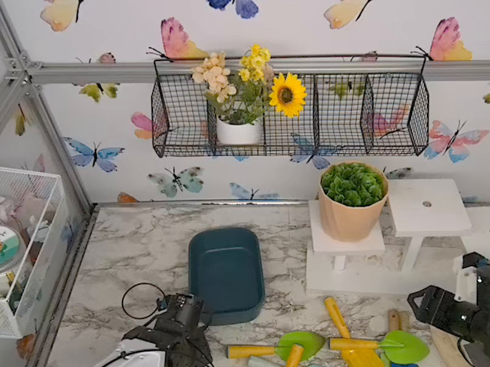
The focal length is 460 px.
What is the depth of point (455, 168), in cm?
117.6
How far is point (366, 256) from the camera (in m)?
1.11
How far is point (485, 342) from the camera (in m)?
0.67
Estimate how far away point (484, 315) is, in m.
0.71
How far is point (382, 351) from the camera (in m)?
0.95
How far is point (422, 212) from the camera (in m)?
0.91
